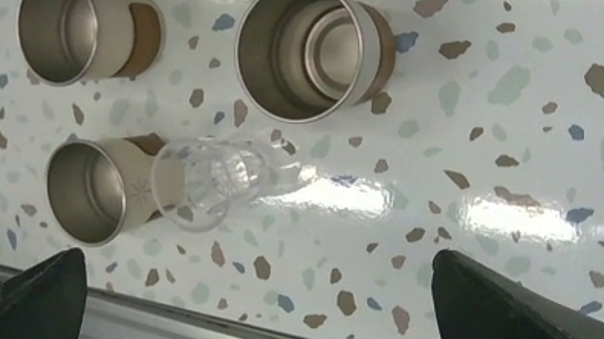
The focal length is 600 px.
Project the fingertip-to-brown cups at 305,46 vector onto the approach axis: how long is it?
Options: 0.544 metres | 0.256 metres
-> 0.256 metres
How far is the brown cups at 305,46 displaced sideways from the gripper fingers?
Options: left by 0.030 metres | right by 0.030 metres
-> right by 0.030 metres
